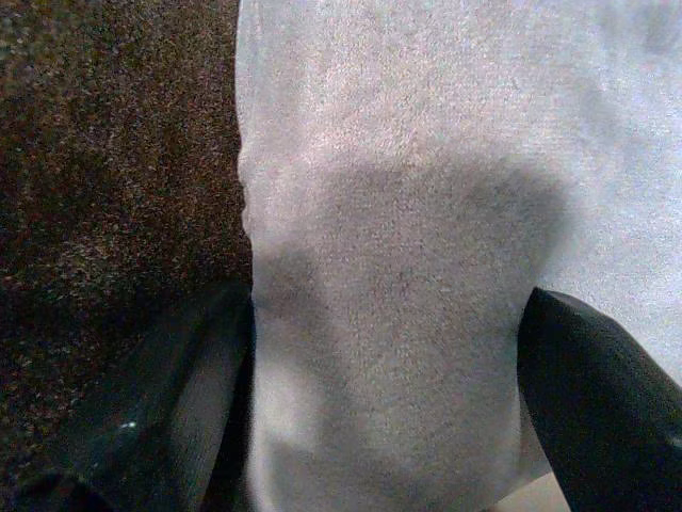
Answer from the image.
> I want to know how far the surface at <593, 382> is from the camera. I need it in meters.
0.073 meters.
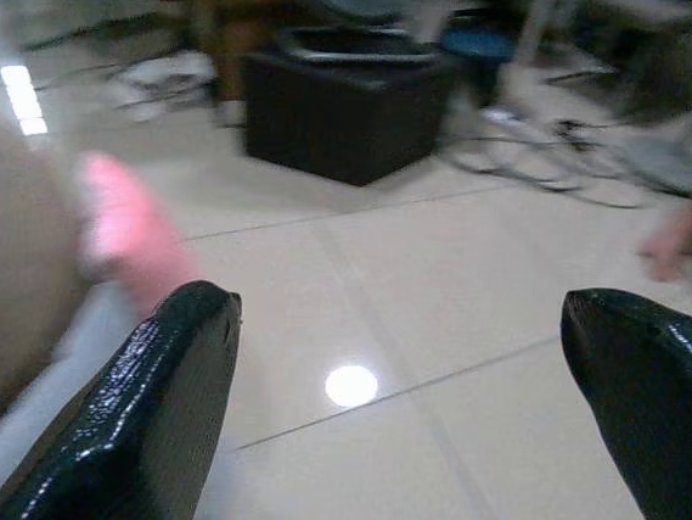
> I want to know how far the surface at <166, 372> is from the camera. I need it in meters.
0.068 meters.
